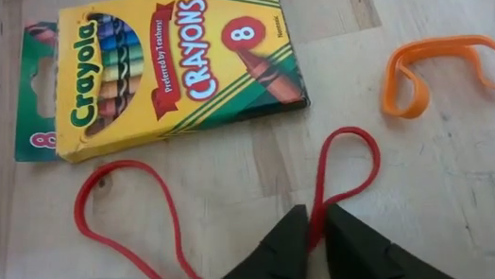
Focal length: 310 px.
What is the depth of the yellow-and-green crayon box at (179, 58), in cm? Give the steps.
Real size ≈ 9.6 cm
Endpoints: (57, 88), (288, 33)
Size in pixels = √((288 - 57)² + (88 - 33)²) = 237 px
Depth = focal length × real size / size in pixels = 310 × 9.6 / 237 = 12.6 cm
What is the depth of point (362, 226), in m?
0.087
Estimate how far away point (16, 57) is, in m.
0.140
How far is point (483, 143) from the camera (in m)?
0.118
